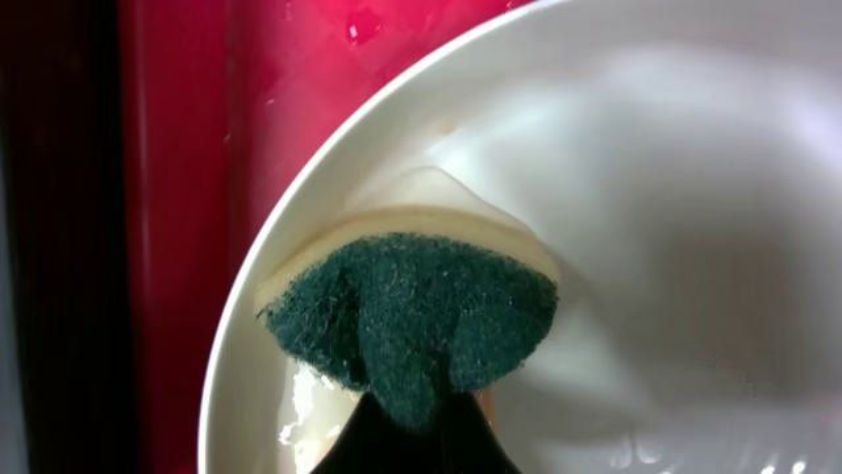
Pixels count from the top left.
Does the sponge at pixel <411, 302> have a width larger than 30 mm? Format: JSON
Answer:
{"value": true}
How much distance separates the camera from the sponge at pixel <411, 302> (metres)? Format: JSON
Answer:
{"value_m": 0.076}
